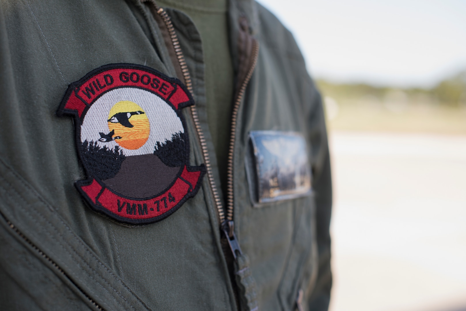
### How far from the camera would you say the black patch border near <91, 177> is?
roughly 12.4 inches

### Guess how far the brass zipper near <193, 110> is from the lens.
roughly 15.1 inches

### how long the black patch border near <91, 177> in real life
roughly 4.2 inches

